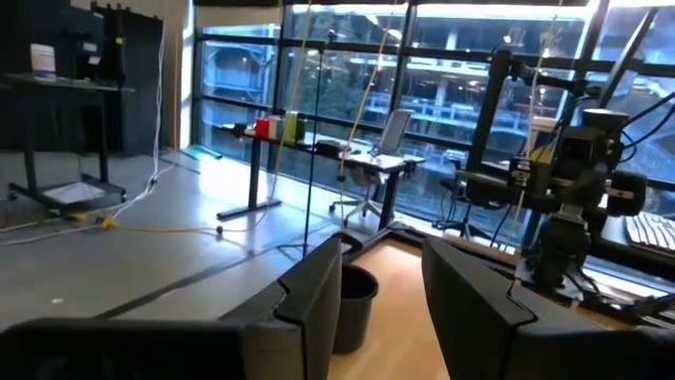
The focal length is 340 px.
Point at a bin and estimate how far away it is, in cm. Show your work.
Pixel: (360, 283)
Edges: (352, 351), (361, 269)
Span in pixels = √((361 − 352)² + (351 − 269)²) = 82 px
Physical span ≈ 11.4 cm
Distance = focal length × physical span / span in pixels = 340 × 11.4 / 82 = 47.3 cm
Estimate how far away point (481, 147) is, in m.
1.122
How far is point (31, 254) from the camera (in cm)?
196.9
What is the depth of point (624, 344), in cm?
3.6
